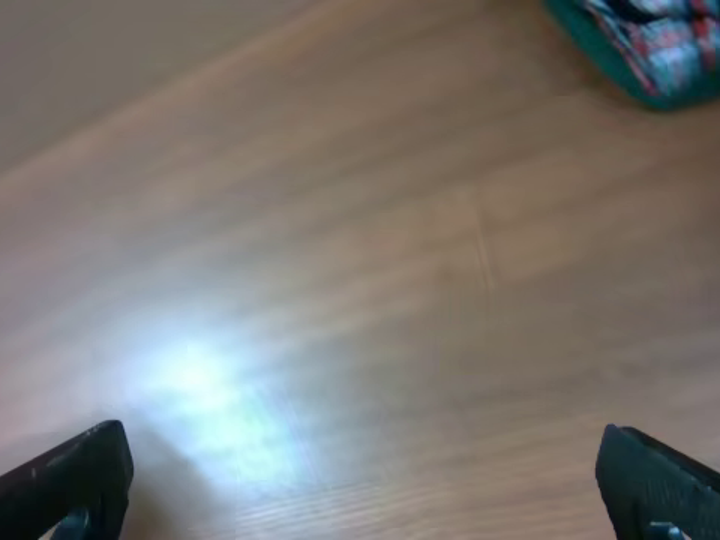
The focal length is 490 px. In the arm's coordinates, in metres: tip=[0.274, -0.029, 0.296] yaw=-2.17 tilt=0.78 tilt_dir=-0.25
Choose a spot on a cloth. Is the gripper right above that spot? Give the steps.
Cloth: pixel (677, 38)
Going straight down, the gripper lands at: (502, 425)
Gap right in the image ≈ 0.141 m
Gap up in the image ≈ 0.256 m
Image right, in the arm's axes = (cos(yaw), sin(yaw)) = (cos(-2.17), sin(-2.17)) = (-0.564, -0.826)
Image up, in the arm's axes = (-sin(yaw), cos(yaw)) = (0.826, -0.564)
Move = gap right · image right + gap up · image up = 0.141 · (-0.564, -0.826) + 0.256 · (0.826, -0.564) = (0.132, -0.261) m
Goal = tip + move = (0.274, -0.029) + (0.132, -0.261) = (0.406, -0.290) m
Length of the move = √(0.132² + (-0.261)²) = 0.292 m
Lined up (within 0.02 m)? 0.292 ≥ 0.02, so no
